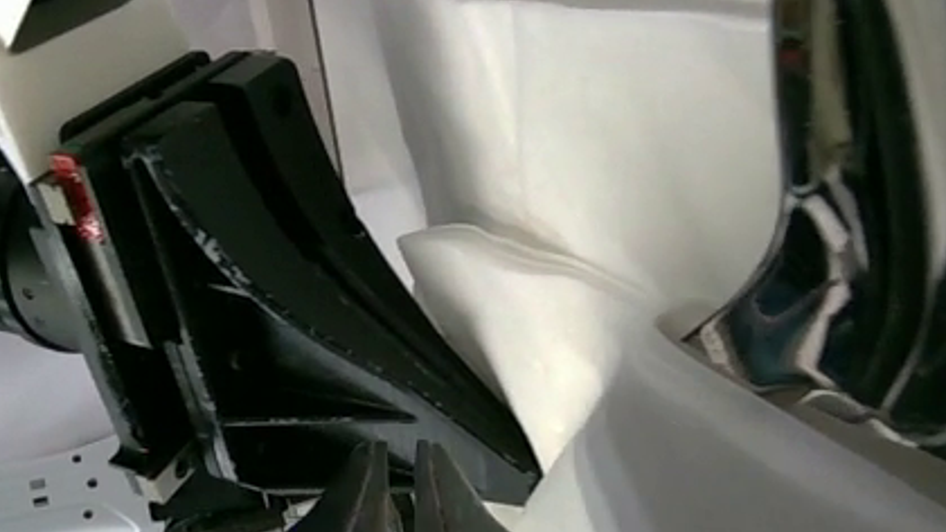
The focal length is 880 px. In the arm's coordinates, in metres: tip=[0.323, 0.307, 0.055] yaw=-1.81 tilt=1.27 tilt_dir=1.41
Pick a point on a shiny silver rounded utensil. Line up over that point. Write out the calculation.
Shiny silver rounded utensil: pixel (913, 194)
Where the gripper would land: (627, 402)
Gap right in the picture ≈ 0.030 m
Gap up in the picture ≈ 0.079 m
Picture right, in the arm's axes = (cos(yaw), sin(yaw)) = (cos(-1.81), sin(-1.81)) = (-0.237, -0.972)
Picture up, in the arm's axes = (-sin(yaw), cos(yaw)) = (0.972, -0.237)
Move = gap right · picture right + gap up · picture up = 0.030 · (-0.237, -0.972) + 0.079 · (0.972, -0.237) = (0.070, -0.048) m
Target = tip + move = (0.323, 0.307) + (0.070, -0.048) = (0.393, 0.259) m
Distance to move = √(0.070² + (-0.048)²) = 0.085 m
Lined up before the move (within 0.02 m)? 0.085 ≥ 0.02, so no
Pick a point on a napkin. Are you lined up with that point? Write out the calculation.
Napkin: pixel (586, 149)
Where the gripper would land: (627, 402)
Gap right in the picture ≈ -0.033 m
Gap up in the picture ≈ 0.030 m
Picture right, in the arm's axes = (cos(yaw), sin(yaw)) = (cos(-1.81), sin(-1.81)) = (-0.237, -0.972)
Picture up, in the arm's axes = (-sin(yaw), cos(yaw)) = (0.972, -0.237)
Move = gap right · picture right + gap up · picture up = -0.033 · (-0.237, -0.972) + 0.030 · (0.972, -0.237) = (0.037, 0.025) m
Target = tip + move = (0.323, 0.307) + (0.037, 0.025) = (0.360, 0.332) m
Distance to move = √(0.037² + 0.025²) = 0.045 m
Lined up (within 0.02 m)? 0.045 ≥ 0.02, so no
